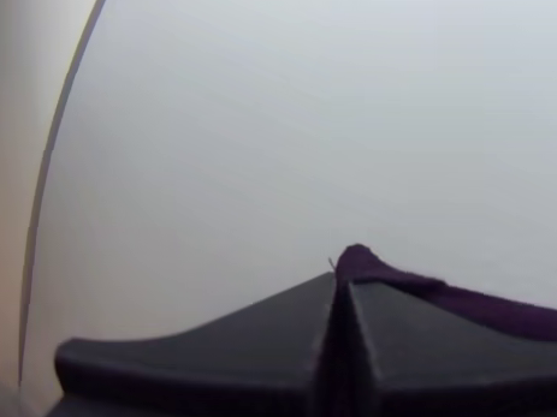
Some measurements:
In this picture, how far from the camera is point (302, 5)?
=> 0.528 m
How far is point (118, 274) from where the picture was taken?
=> 0.656 m
Please tell me the depth of point (213, 266) as seen from the camera.
=> 0.592 m
Range to point (509, 232)?
=> 0.457 m
depth of point (240, 99)
=> 0.564 m
Depth estimate for point (110, 161), please.
=> 0.648 m
Judge whether point (197, 27) lies more than 0.3 m away from the camera. (Y/N)
=> Y
